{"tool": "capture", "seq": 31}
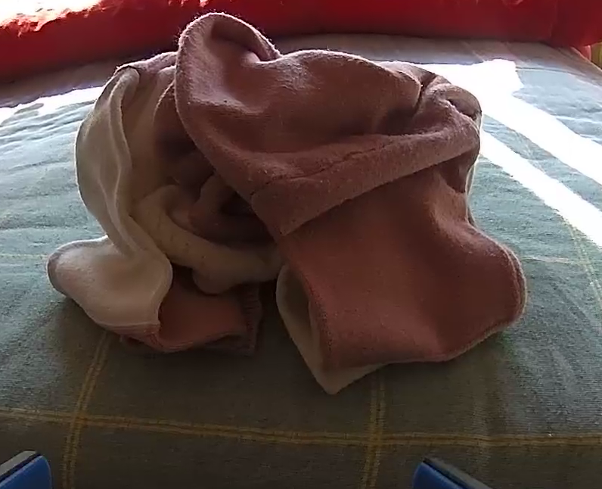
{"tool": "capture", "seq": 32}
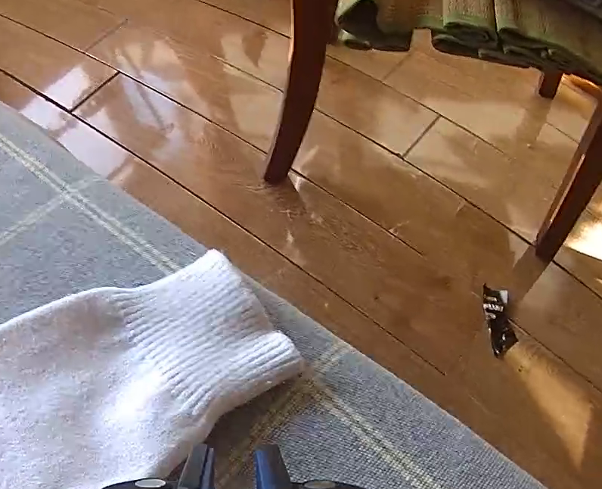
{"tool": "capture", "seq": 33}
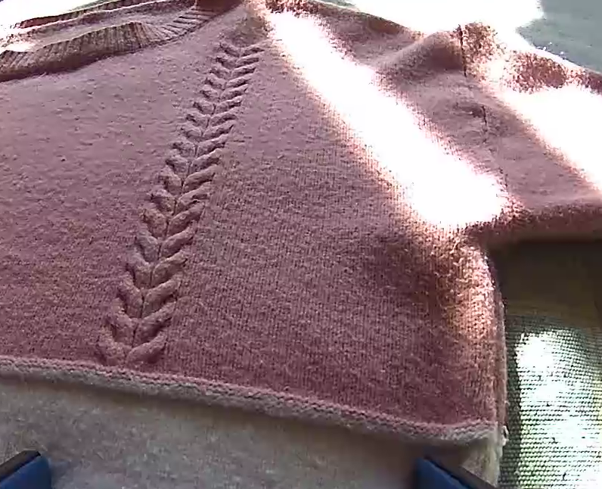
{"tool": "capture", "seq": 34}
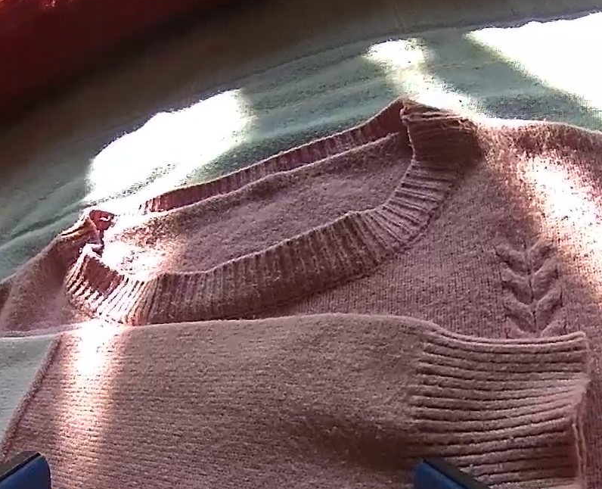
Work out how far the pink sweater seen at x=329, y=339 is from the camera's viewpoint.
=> The pink sweater seen at x=329, y=339 sits about 19.3cm away.
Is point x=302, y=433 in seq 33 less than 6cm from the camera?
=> No.
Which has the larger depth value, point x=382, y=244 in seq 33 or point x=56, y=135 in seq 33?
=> Point x=56, y=135 in seq 33 is farther.
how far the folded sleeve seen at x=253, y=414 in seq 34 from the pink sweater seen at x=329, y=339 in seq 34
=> Around 3.7cm, point to point.
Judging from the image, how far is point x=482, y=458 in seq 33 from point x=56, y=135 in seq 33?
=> Roughly 21.5cm.
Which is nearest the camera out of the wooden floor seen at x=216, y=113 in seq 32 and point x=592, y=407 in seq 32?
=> It looks like point x=592, y=407 in seq 32 is nearer.
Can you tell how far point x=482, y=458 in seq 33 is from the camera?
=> It's about 13.4cm away.
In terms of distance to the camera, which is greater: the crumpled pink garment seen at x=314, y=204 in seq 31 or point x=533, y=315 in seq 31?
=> It would be point x=533, y=315 in seq 31.
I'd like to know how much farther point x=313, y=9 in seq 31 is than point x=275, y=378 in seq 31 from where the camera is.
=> Looks like 59.8cm.
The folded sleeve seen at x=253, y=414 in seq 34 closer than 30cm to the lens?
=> Yes.
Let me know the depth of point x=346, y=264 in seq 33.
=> Its depth is about 18.0cm.
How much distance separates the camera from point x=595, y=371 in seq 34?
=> 15.5cm or so.
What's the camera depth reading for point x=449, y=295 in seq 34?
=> I'd estimate 19.3cm.
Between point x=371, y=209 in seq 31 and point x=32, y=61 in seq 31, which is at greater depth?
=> Point x=32, y=61 in seq 31 is further.
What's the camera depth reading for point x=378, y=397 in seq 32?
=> I'd estimate 20.7cm.
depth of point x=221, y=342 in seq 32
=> Around 21.2cm.
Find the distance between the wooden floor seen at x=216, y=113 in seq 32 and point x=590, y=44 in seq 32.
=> Roughly 67.8cm.
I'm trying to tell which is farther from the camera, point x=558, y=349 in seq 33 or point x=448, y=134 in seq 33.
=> Point x=448, y=134 in seq 33 is the more distant one.
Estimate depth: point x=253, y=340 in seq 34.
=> The depth is 20.5cm.
